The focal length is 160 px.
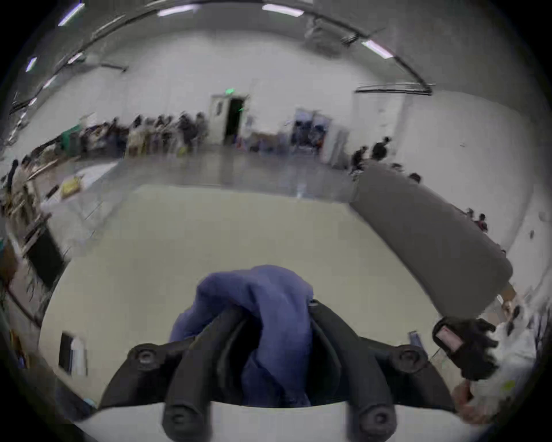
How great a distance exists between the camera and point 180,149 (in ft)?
12.84

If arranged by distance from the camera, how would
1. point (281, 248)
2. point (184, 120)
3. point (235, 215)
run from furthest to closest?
point (184, 120), point (235, 215), point (281, 248)

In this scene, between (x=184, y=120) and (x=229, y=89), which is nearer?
(x=184, y=120)

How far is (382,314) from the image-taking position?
55.5 centimetres

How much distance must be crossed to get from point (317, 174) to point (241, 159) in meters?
2.41

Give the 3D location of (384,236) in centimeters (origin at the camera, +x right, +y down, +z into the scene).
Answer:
(84.0, 11.8, 109.1)

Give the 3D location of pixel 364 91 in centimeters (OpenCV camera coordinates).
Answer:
(372.5, -551.1, 483.5)

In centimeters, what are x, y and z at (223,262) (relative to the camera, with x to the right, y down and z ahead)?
(-22.7, 17.8, 67.1)

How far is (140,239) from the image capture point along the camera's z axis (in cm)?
64.1

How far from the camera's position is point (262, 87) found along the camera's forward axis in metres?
5.05

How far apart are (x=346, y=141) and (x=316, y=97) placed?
7.634ft

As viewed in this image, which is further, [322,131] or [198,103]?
[322,131]

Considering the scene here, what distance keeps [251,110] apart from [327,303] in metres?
6.98

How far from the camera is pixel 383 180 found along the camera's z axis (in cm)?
111.5

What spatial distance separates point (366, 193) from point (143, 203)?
1784 millimetres

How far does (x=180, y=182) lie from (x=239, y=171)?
1.48 m

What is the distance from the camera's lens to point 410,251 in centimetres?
84.5

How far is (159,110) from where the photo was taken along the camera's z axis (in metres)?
4.61

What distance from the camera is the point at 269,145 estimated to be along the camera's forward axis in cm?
591.2

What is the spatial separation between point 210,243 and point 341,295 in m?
0.65

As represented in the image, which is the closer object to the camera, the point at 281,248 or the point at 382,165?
the point at 281,248

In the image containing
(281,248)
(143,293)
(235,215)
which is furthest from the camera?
(235,215)

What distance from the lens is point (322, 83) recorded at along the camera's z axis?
5.14 meters
